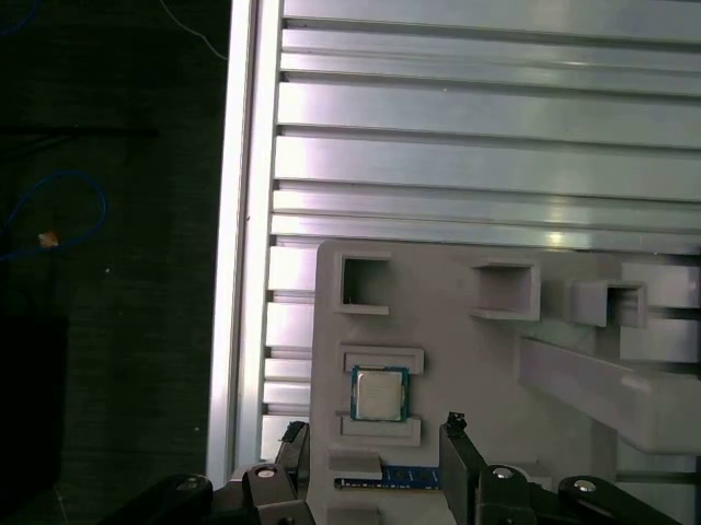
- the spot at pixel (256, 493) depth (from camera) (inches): 3.7
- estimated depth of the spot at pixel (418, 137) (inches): 12.5
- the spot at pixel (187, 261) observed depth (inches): 45.8
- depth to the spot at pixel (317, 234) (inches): 12.3
